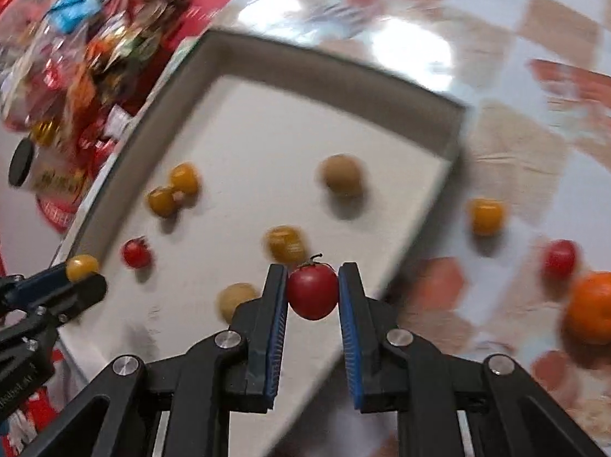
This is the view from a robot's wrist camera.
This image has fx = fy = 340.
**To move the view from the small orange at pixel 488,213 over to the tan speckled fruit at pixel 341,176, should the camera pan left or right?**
Left.

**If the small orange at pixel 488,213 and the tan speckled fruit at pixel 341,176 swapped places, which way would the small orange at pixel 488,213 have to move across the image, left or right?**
Left.

